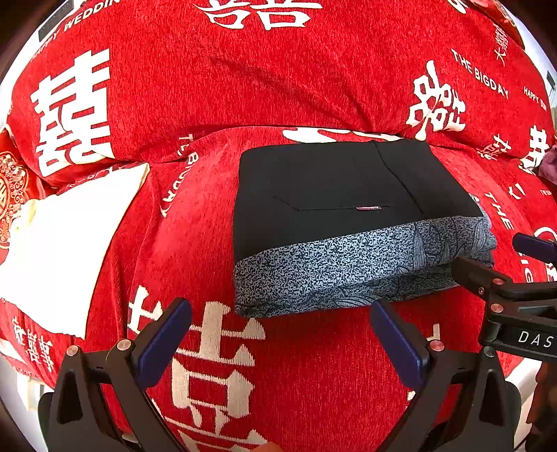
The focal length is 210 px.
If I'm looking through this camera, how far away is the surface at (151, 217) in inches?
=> 11.8
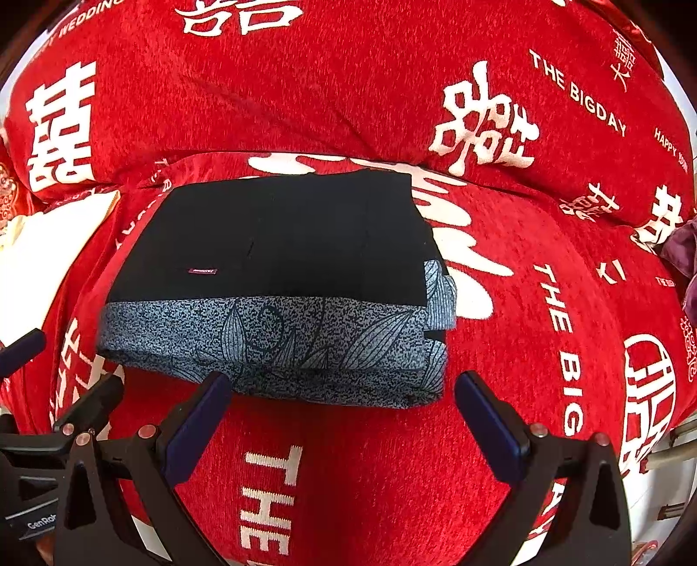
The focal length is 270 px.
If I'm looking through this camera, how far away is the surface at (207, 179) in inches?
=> 13.8
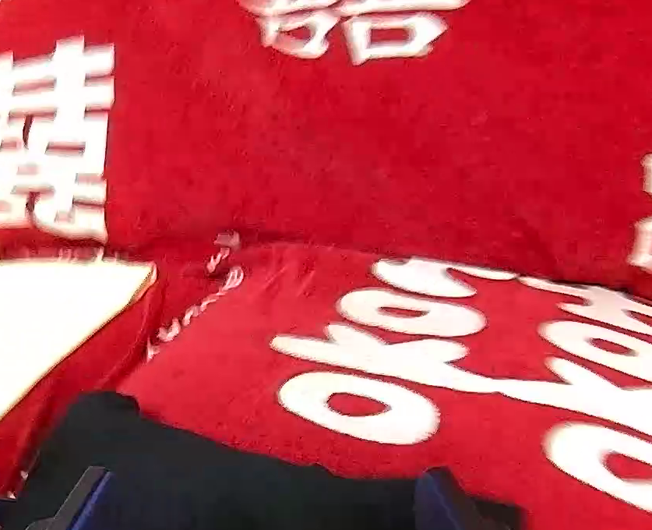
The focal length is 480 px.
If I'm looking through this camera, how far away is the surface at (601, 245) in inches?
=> 16.9
